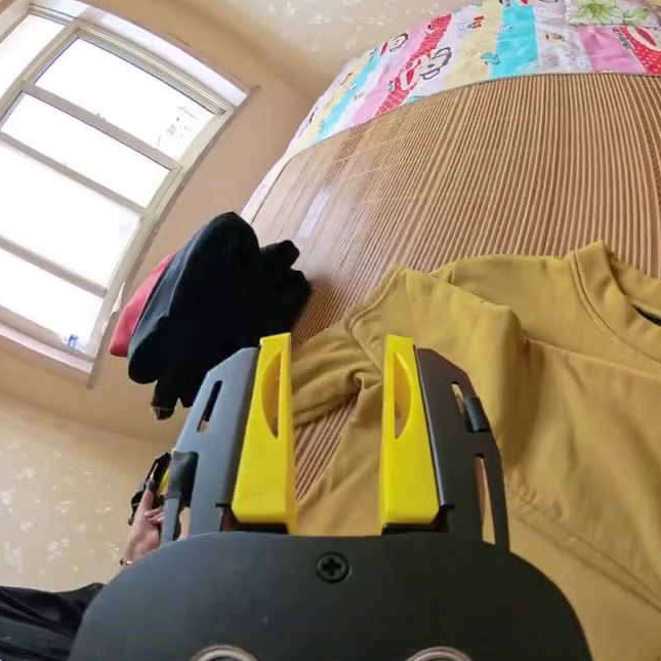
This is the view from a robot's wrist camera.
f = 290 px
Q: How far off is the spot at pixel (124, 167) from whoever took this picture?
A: It's about 125.5cm away.
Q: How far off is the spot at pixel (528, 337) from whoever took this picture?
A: It's about 23.6cm away.
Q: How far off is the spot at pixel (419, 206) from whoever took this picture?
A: It's about 41.5cm away.
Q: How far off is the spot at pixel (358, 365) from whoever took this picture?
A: It's about 35.9cm away.
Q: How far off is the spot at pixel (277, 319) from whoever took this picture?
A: It's about 50.9cm away.
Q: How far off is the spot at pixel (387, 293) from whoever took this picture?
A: It's about 36.4cm away.
